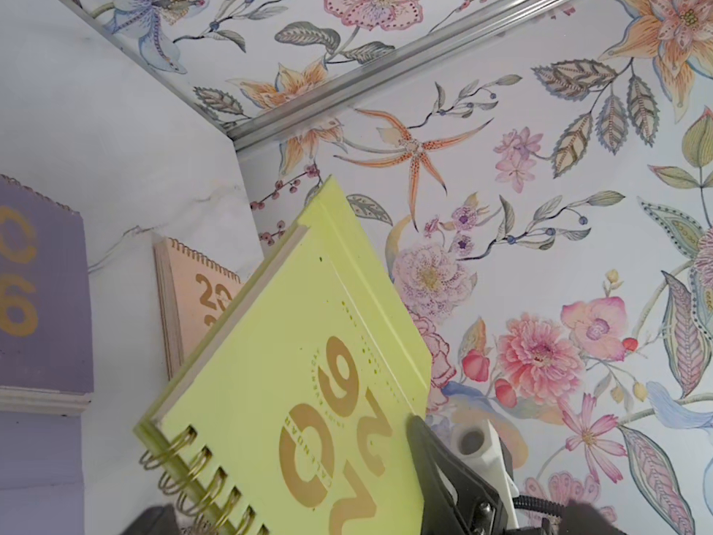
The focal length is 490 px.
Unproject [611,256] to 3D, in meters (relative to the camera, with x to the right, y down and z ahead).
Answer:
(0.367, -0.016, 0.695)

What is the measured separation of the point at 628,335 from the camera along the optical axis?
0.675 m

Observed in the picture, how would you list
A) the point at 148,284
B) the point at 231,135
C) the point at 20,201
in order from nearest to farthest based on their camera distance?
the point at 20,201
the point at 148,284
the point at 231,135

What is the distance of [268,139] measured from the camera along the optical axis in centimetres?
85.9

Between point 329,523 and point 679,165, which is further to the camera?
point 679,165

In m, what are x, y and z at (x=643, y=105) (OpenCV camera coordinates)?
(0.427, -0.226, 0.711)

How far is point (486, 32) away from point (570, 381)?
20.39 inches

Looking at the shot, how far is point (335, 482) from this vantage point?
7.93 inches

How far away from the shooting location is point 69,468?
315mm

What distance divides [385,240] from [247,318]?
23.99 inches

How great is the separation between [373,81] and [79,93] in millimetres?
473

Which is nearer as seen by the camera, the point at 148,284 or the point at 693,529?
the point at 148,284

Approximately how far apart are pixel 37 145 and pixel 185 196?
0.200 meters

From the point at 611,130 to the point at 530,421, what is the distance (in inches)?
16.49

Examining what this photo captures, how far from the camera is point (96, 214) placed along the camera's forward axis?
16.61 inches

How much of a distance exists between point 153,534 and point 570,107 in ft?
2.605

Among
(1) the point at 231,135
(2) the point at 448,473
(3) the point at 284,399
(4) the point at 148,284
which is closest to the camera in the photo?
(3) the point at 284,399

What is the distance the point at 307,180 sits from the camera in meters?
0.833

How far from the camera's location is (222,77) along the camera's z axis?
71.8 cm

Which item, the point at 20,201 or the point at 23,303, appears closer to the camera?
the point at 23,303

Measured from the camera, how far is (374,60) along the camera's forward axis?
2.621ft

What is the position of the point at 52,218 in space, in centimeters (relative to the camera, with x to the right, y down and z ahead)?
(-21.4, -3.3, 35.3)

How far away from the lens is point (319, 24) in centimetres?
68.4
